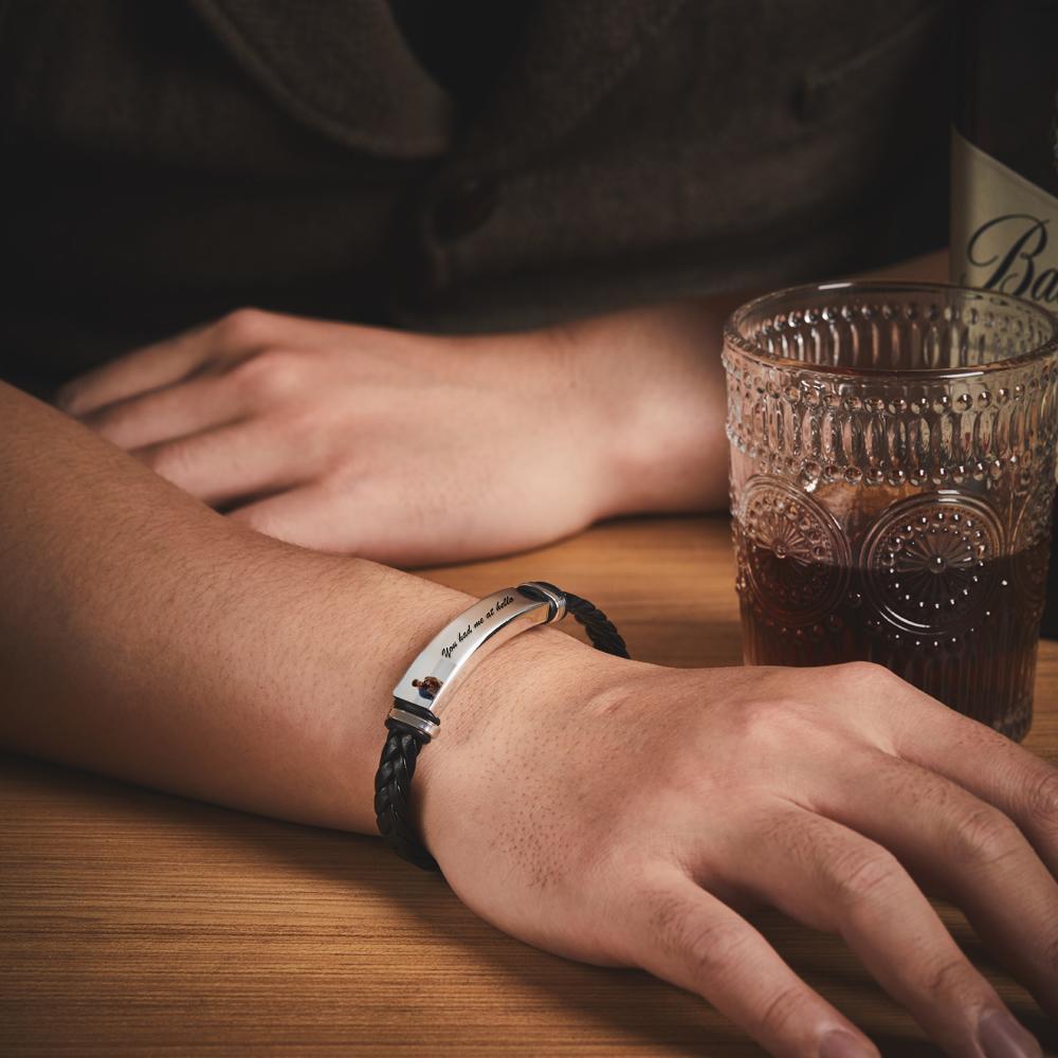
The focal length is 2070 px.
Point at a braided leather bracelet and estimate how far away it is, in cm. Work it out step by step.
Position in the image: (447, 674)
Edges: (375, 814), (546, 583)
Span in the image = sqrt((546 - 375)^2 + (814 - 583)^2) = 287 px
Physical span ≈ 5.8 cm
Depth = focal length * physical span / span in the image = 2070 * 5.8 / 287 = 41.8 cm
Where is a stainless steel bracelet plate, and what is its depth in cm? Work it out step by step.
Position in the image: (468, 646)
Edges: (389, 716), (550, 585)
Span in the image = sqrt((550 - 389)^2 + (716 - 585)^2) = 208 px
Physical span ≈ 4.2 cm
Depth = focal length * physical span / span in the image = 2070 * 4.2 / 208 = 41.8 cm
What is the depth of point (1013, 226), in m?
0.46
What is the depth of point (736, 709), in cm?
39.3
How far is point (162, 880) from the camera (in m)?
0.41
